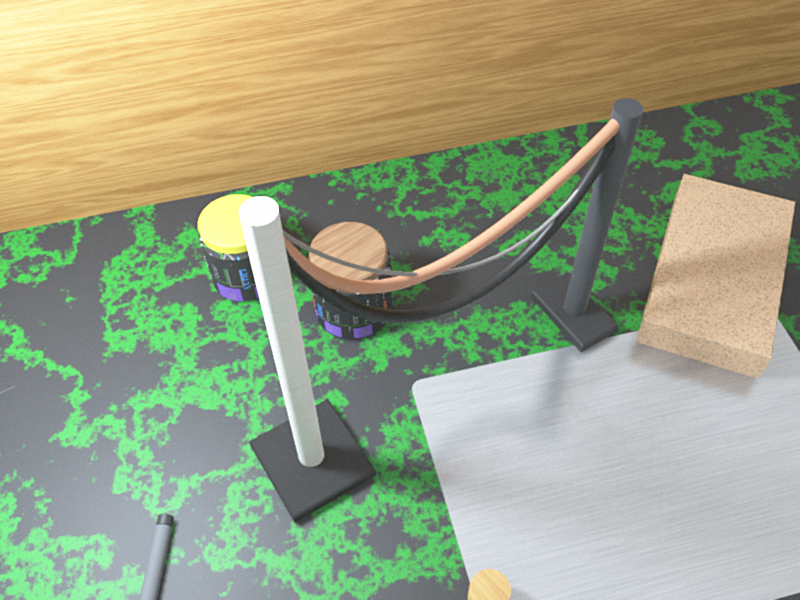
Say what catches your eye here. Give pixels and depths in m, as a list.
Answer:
- box [719,276]: 0.935 m

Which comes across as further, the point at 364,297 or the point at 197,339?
the point at 197,339

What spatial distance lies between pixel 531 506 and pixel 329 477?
201mm

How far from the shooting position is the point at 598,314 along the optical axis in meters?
0.940

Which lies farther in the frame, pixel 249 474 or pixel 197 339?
pixel 197 339

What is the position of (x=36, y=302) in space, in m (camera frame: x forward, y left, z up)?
(0.977, 0.426, -0.003)

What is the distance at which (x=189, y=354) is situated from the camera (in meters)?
0.931

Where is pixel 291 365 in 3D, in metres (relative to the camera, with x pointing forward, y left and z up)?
(0.680, 0.089, -0.053)

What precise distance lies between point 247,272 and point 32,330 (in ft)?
0.854

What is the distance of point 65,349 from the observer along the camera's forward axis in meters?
0.937

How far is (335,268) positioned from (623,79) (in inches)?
19.97

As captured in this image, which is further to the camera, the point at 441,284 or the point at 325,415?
the point at 441,284

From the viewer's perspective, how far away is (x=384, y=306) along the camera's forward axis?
91.6 centimetres

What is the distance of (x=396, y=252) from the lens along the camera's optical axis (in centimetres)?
101.6

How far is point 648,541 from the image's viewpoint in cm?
79.8

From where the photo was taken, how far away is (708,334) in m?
0.888

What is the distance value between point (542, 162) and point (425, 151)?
0.513ft

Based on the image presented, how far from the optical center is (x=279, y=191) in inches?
42.51
